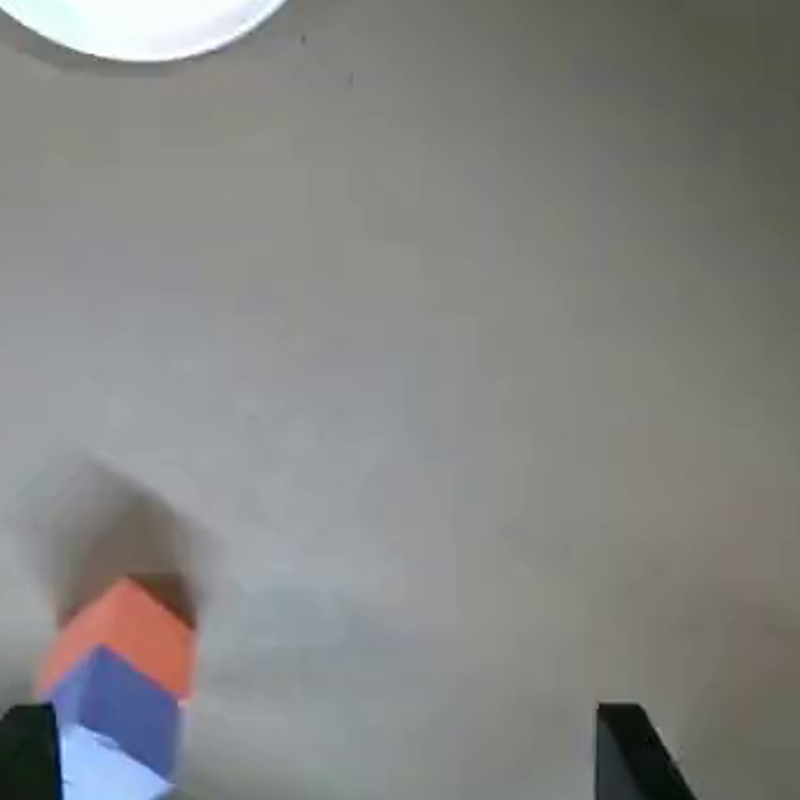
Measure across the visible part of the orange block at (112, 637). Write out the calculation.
Physical size ≈ 7.7 cm
Edges: (58, 636), (193, 639)
Size in the image = √((193 − 58)² + (639 − 636)²) = 135 px
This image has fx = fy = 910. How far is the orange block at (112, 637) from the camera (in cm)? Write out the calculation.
Distance = focal length × physical size ÷ size in the image = 910 × 7.7 ÷ 135 = 51.9 cm
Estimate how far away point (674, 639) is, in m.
0.592
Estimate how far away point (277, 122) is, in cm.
44.2
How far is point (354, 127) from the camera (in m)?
0.446
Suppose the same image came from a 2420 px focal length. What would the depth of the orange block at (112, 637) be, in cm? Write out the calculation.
Distance = focal length × physical size ÷ size in the image = 2420 × 7.7 ÷ 135 = 138.0 cm
